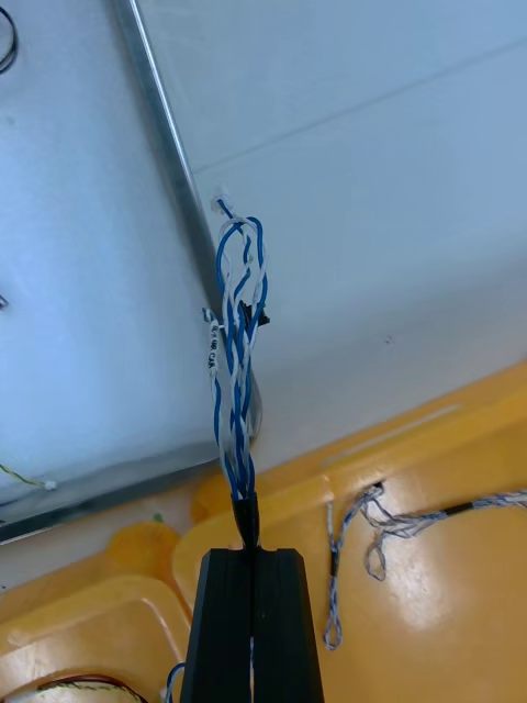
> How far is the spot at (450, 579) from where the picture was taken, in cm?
Roughly 30.7 cm.
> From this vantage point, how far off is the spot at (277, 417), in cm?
I'd estimate 28.3 cm.
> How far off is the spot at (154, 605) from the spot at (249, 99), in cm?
Roughly 28.4 cm.
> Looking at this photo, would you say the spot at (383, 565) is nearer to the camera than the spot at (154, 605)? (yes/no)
No.
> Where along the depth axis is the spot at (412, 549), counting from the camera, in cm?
Close to 30.0 cm.
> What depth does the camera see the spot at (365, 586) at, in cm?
Maybe 30.2 cm.
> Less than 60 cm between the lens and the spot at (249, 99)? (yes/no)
Yes.
